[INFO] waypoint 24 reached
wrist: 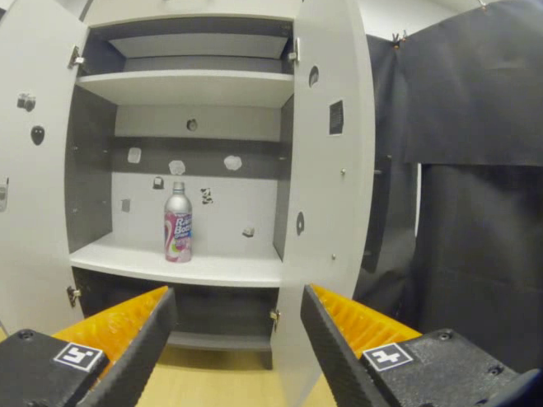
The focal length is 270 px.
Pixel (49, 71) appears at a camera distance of 276mm.
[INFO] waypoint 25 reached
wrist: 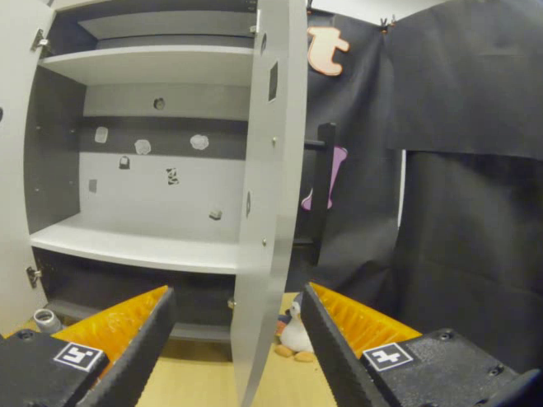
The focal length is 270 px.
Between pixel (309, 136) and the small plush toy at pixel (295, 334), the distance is 783mm.
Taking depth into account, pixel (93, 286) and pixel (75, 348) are 724mm apart.
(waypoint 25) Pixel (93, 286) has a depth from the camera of 598mm.
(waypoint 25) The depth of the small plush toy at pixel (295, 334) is 606mm.
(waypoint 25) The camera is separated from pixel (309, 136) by 995mm.
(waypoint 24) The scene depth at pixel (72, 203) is 457mm.
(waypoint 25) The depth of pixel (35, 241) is 392mm.
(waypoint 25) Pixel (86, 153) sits 618mm from the camera.
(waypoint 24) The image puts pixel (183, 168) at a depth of 720mm.
